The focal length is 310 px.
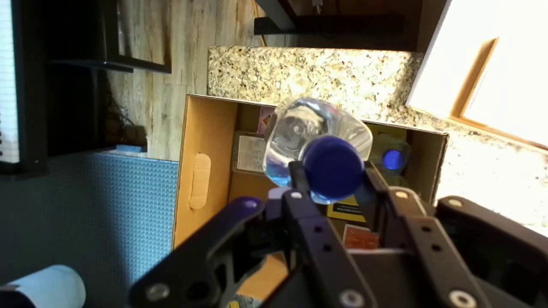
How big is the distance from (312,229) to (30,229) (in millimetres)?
2512

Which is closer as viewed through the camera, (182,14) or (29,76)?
(29,76)

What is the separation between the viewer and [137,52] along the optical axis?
1.735 metres

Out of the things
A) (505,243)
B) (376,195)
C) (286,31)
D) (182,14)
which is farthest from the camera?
(182,14)

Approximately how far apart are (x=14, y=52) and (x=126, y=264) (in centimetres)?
132.2

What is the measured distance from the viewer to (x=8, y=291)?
62.00 inches

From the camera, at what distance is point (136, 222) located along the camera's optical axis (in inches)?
72.18

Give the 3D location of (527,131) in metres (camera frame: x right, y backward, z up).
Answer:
(0.478, -0.598, 0.045)

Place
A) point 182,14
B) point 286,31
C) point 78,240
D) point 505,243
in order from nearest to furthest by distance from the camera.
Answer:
point 505,243 < point 286,31 < point 182,14 < point 78,240

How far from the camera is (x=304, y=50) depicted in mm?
690

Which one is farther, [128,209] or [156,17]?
[128,209]

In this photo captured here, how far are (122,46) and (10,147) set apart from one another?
3.016 feet

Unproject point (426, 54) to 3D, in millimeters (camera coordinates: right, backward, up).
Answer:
(298, -624, 200)

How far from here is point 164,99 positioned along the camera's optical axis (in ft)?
5.692

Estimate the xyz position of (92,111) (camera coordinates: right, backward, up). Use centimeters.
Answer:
(-98.8, -169.1, 23.6)

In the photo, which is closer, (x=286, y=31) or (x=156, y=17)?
(x=286, y=31)

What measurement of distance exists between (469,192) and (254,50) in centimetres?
55.6

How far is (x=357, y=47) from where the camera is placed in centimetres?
145.8

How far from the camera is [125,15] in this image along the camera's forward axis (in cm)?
171.8

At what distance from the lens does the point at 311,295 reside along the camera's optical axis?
0.080m

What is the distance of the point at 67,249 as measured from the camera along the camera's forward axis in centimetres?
196.8

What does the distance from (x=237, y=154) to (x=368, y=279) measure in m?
0.658

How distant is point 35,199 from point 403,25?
230.2 cm
